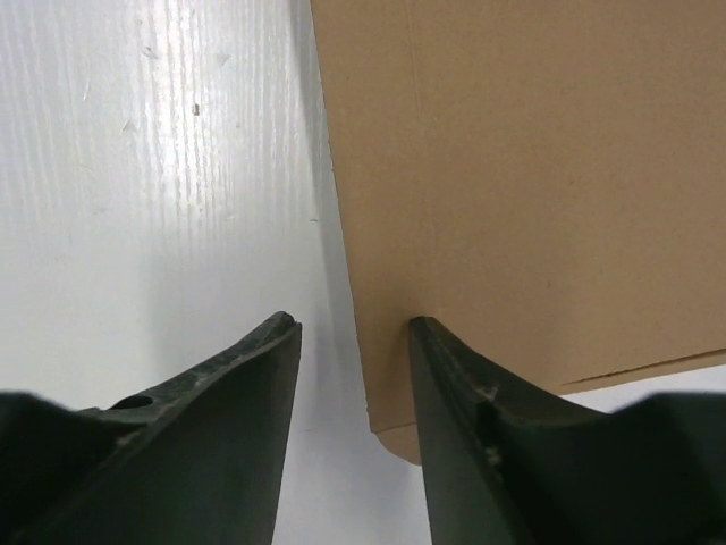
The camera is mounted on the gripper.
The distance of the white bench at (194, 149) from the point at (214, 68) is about 3.2cm.
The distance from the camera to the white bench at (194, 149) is 17.8cm.
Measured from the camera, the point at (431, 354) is 10.6cm away.
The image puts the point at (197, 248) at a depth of 18.5cm.
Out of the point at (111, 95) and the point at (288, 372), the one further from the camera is the point at (111, 95).
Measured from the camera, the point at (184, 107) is 17.5cm away.
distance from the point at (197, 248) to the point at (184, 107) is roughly 5.6cm
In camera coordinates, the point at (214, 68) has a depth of 17.4cm.
